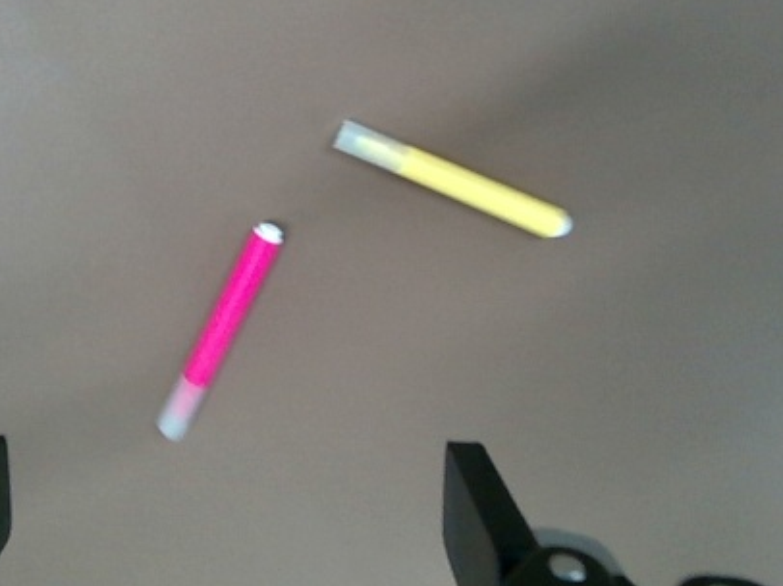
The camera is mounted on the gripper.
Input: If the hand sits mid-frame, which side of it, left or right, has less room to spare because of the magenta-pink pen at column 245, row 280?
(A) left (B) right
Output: (A)
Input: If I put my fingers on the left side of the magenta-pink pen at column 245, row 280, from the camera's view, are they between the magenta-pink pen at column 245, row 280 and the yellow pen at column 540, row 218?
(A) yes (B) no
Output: (B)
